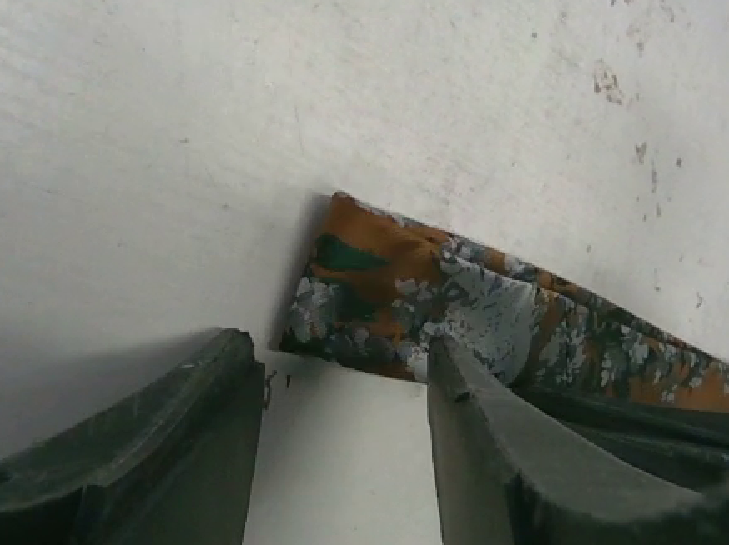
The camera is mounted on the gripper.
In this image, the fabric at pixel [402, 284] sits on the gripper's right.
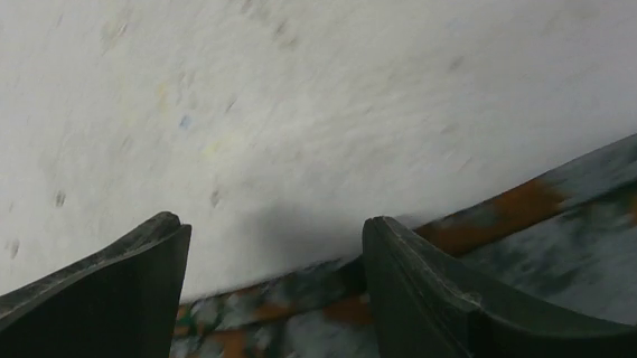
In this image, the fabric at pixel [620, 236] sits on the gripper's right.
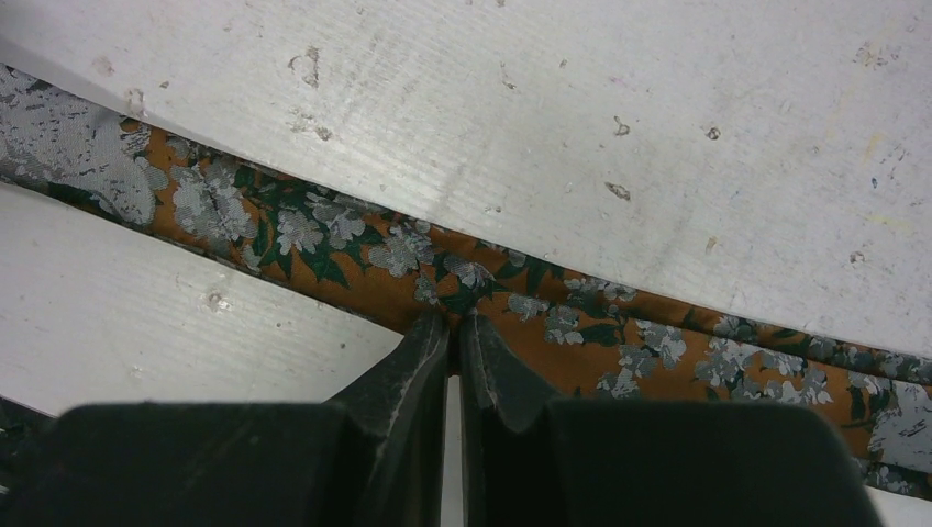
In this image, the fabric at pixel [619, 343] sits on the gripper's right.
